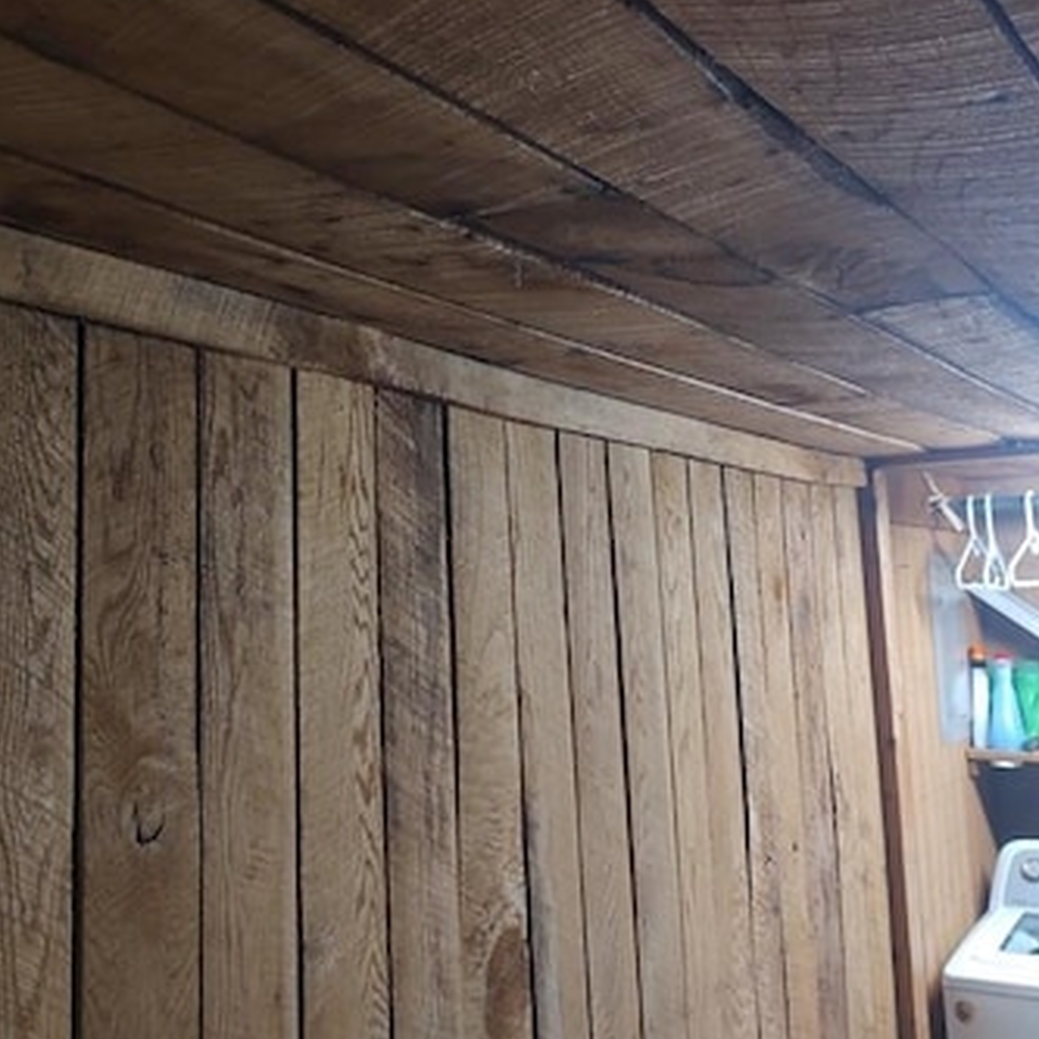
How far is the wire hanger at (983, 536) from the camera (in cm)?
337.5
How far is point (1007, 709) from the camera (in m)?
3.311
